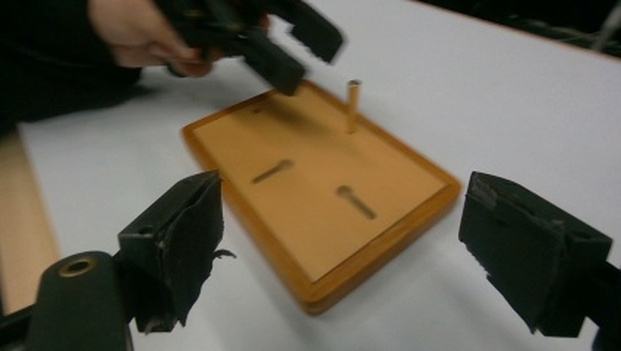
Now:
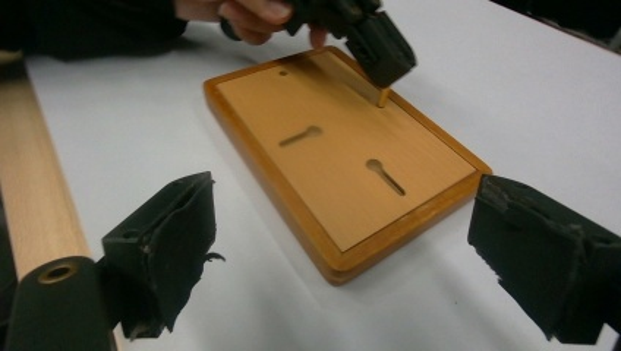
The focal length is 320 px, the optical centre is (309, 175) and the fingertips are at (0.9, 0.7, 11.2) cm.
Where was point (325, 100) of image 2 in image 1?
[296, 132]
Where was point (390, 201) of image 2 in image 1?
[360, 225]
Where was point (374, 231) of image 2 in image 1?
[345, 258]
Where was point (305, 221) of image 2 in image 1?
[277, 255]
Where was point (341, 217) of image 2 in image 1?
[312, 247]
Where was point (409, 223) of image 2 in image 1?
[379, 246]
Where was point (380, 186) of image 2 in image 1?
[350, 212]
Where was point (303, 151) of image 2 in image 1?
[276, 185]
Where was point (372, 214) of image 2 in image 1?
[343, 241]
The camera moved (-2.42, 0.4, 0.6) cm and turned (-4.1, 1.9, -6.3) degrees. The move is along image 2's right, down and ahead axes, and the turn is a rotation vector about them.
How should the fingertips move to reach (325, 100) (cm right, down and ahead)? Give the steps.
In image 1: (296, 132)
Lens distortion: small
Corrected for the turn = (296, 132) rotated by (4.1, -1.9, 6.3) degrees = (291, 107)
Parallax in x = 291 − 325 = -34 px
Pixels from centre = 291 − 309 = -18 px
Depth = (focal length × move right − pixels from centre × move ahead) / parallax = (320 × (-2.42) − (-18) × 0.6) / (-34) = (-774.4 − (-10.8)) / (-34) = -763.6 / (-34) = 22.5 cm
Right of the camera = (x − centre x) × depth / focal length = (325 − 309) × 22.5 / 320 = 1.1 cm
Down from the camera = (y − centre y) × depth / focal length = (100 − 175) × 22.5 / 320 = -5.3 cm
From the fingertips = (right, down, depth) − fingertips = (1.1, -5.3, 22.5) − (0.9, 0.7, 11.2) = (0.2, -6.0, 11.3) cm
Between the fingers? no
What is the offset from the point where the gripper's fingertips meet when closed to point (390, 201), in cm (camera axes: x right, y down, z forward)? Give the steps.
In image 1: (360, 225)
Lens distortion: small
Corrected for the turn = (360, 225) rotated by (4.1, -1.9, 6.3) degrees = (344, 206)
Parallax in x = 344 − 390 = -46 px
Pixels from centre = 344 − 309 = 35 px
Depth = (focal length × move right − pixels from centre × move ahead) / parallax = (320 × (-2.42) − 35 × 0.6) / (-46) = (-774.4 − 21) / (-46) = -795.4 / (-46) = 17.3 cm
Right of the camera = (x − centre x) × depth / focal length = (390 − 309) × 17.3 / 320 = 4.4 cm
Down from the camera = (y − centre y) × depth / focal length = (201 − 175) × 17.3 / 320 = 1.4 cm
From the fingertips = (right, down, depth) − fingertips = (4.4, 1.4, 17.3) − (0.9, 0.7, 11.2) = (3.5, 0.7, 6.1) cm
Between the fingers? no
